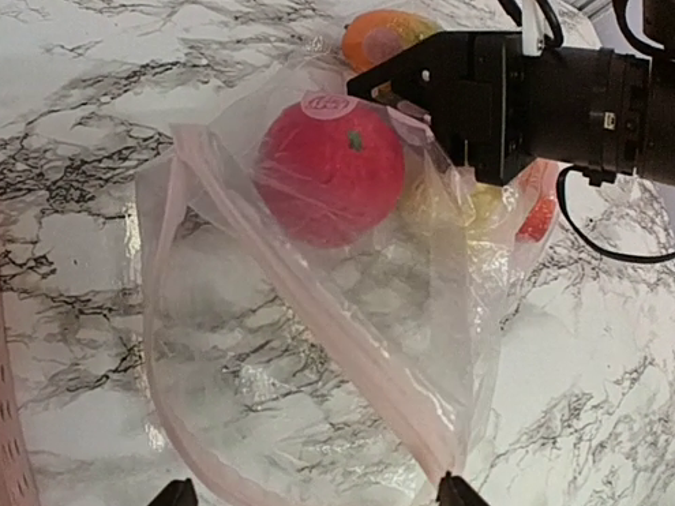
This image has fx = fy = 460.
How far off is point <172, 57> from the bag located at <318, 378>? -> roughly 8.1 inches
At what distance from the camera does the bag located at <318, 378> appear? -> roughly 9.4 inches
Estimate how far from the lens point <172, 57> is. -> roughly 9.8 inches
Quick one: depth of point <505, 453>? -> roughly 11.1 inches
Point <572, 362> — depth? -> roughly 13.3 inches
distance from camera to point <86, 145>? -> roughly 8.4 inches
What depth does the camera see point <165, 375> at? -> roughly 8.0 inches
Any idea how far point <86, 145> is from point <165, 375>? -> roughly 5.0 inches
